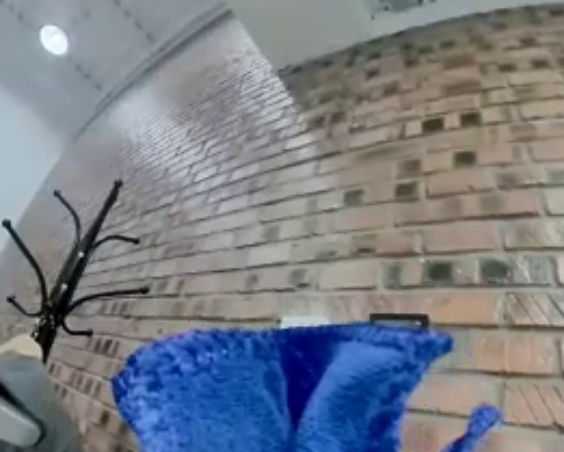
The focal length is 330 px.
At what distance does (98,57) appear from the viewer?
160.34 inches

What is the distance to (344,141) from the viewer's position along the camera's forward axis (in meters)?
0.783

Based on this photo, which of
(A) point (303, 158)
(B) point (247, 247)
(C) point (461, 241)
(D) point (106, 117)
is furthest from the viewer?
(D) point (106, 117)

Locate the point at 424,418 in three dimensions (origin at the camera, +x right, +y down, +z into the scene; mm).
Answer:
(183, 232, 337)

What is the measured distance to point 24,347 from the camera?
0.565m

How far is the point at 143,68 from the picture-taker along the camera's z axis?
4079mm

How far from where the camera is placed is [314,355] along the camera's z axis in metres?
0.096

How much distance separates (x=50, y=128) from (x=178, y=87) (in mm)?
3224

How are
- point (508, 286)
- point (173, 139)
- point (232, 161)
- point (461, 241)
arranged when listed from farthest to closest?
1. point (173, 139)
2. point (232, 161)
3. point (461, 241)
4. point (508, 286)

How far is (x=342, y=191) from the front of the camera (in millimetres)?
681

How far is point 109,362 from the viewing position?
786 millimetres

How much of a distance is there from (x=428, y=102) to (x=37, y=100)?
16.580 ft

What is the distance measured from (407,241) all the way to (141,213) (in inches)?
39.61

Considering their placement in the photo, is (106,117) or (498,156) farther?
(106,117)

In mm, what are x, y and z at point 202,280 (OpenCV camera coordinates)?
(-190, 122, 757)

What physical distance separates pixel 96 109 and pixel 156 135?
3.650m

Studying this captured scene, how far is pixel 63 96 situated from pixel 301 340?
541.3cm

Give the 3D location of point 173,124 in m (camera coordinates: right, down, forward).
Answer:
(-0.526, -0.517, 1.644)

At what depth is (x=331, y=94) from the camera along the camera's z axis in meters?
0.958

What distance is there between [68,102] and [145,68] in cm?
128.4

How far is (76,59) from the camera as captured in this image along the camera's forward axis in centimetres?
406.3

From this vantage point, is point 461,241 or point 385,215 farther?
point 385,215

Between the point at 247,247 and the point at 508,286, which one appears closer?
the point at 508,286
